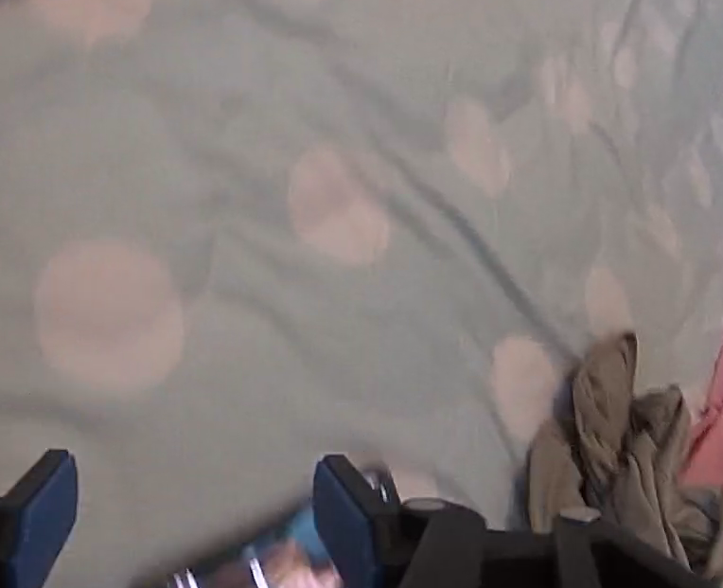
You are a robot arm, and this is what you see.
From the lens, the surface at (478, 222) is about 47.8cm away.
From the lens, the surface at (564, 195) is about 55.4cm away.
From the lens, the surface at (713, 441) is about 62.5cm away.
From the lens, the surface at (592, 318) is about 55.0cm away.
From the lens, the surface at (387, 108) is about 44.4cm away.
